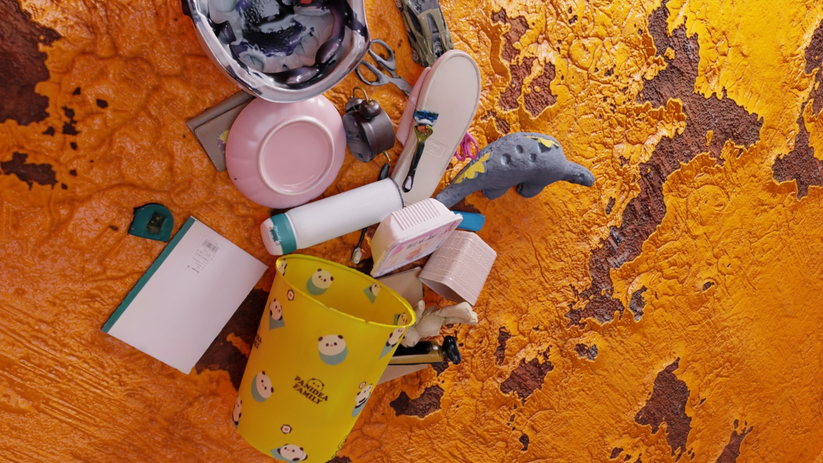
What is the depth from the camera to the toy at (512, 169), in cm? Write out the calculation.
Opposite edges: (434, 197), (594, 177)
Real size across the view ≈ 29.8 cm
Apparent size = √((594 − 434)² + (197 − 177)²) = 161 px
Focal length ≈ 590 px
Distance from the camera = focal length × real size / apparent size = 590 × 29.8 / 161 = 109.2 cm
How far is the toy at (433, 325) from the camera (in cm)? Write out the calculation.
Opposite edges: (400, 342), (477, 314)
Real size across the view ≈ 14.5 cm
Apparent size = √((477 − 400)² + (342 − 314)²) = 82 px
Distance from the camera = focal length × real size / apparent size = 590 × 14.5 / 82 = 104.3 cm
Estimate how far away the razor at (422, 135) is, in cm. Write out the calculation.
Opposite edges: (427, 110), (402, 189)
Real size across the view ≈ 13.5 cm
Apparent size = √((427 − 402)² + (189 − 110)²) = 83 px
Distance from the camera = focal length × real size / apparent size = 590 × 13.5 / 83 = 96.0 cm
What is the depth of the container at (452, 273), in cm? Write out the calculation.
Opposite edges: (478, 235), (440, 295)
Real size across the view ≈ 12.9 cm
Apparent size = √((478 − 440)² + (295 − 235)²) = 71 px
Distance from the camera = focal length × real size / apparent size = 590 × 12.9 / 71 = 107.2 cm
